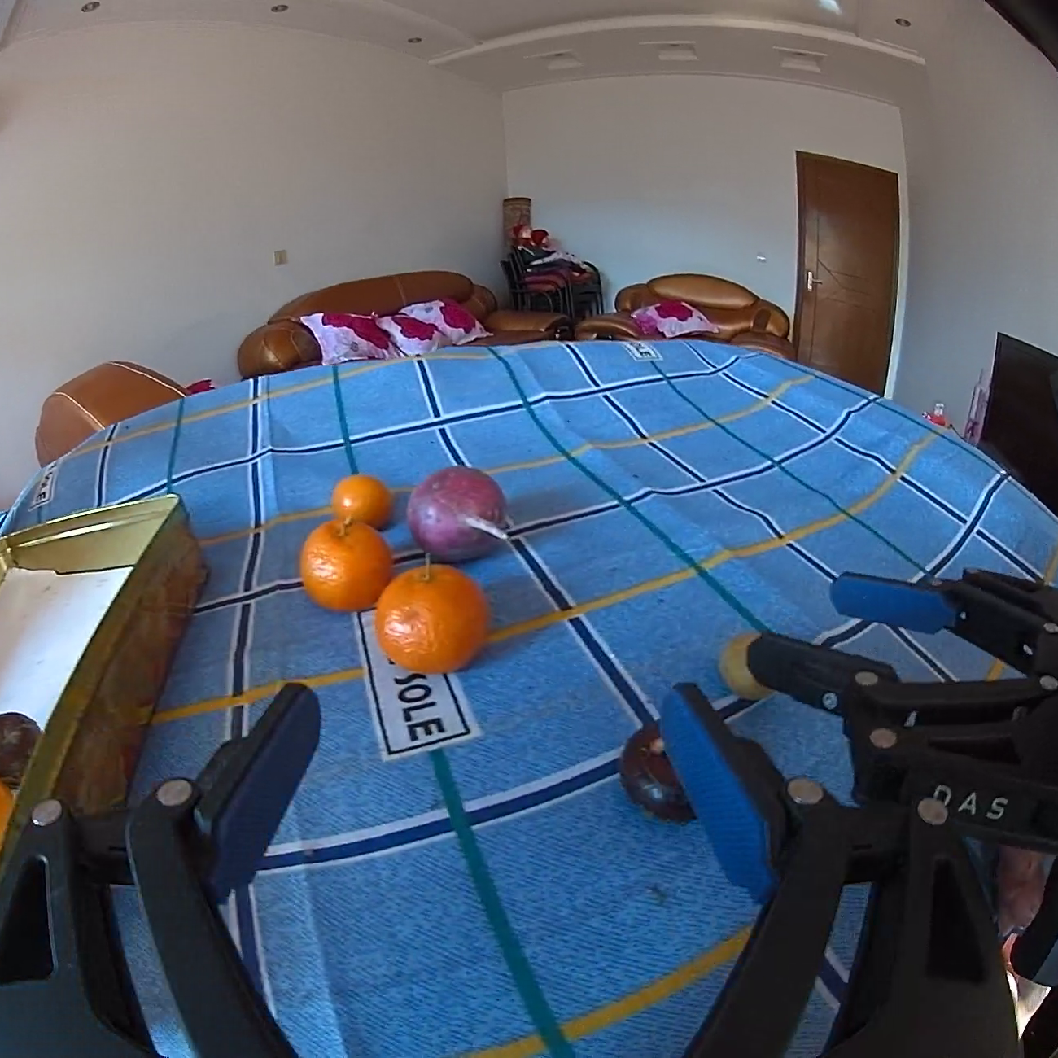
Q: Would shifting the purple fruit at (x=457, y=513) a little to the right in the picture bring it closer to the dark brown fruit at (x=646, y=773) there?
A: yes
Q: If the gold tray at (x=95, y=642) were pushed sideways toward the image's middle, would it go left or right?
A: right
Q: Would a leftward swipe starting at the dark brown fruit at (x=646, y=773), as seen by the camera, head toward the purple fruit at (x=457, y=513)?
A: yes
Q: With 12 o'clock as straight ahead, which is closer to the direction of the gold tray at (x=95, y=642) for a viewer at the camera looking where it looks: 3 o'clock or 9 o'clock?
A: 9 o'clock
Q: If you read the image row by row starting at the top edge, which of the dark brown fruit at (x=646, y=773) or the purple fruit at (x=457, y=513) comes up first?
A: the purple fruit
